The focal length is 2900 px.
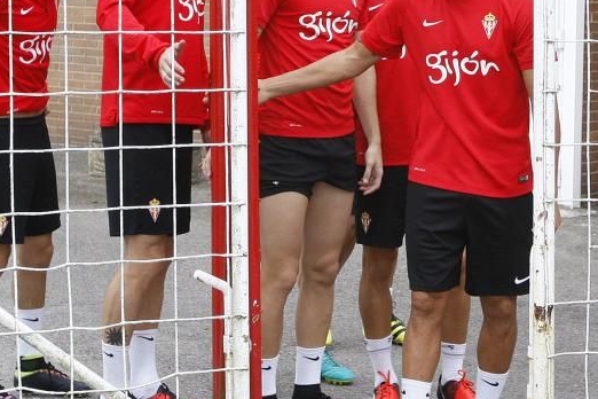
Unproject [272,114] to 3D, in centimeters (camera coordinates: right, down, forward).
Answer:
(-10, -31, 1048)

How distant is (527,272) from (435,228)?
40 centimetres

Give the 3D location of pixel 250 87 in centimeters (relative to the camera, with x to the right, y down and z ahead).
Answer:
(-14, -33, 852)

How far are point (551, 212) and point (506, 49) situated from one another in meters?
0.81

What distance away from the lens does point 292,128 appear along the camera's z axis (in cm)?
1045

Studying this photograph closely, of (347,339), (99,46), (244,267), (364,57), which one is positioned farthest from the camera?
(99,46)

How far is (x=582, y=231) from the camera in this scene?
19.4m

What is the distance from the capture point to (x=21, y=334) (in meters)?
7.93

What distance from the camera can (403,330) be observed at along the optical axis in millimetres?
13415

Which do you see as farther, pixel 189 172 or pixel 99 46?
pixel 99 46

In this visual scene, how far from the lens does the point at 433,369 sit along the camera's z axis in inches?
392

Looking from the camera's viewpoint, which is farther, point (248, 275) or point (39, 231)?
point (39, 231)

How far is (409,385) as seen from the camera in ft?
32.3

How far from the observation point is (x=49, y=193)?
37.2 ft

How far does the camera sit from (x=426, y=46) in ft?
32.1

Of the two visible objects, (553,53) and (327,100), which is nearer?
(553,53)

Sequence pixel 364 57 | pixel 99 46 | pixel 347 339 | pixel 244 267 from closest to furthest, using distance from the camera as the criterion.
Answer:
pixel 244 267 → pixel 364 57 → pixel 347 339 → pixel 99 46

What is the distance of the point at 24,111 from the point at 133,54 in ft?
3.60

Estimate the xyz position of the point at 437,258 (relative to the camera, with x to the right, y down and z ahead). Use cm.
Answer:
(47, 20, 980)

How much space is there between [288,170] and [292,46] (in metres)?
0.48

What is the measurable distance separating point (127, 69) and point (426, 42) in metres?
1.30

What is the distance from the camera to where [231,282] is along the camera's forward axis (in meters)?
8.61

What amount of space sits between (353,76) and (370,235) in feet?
4.27
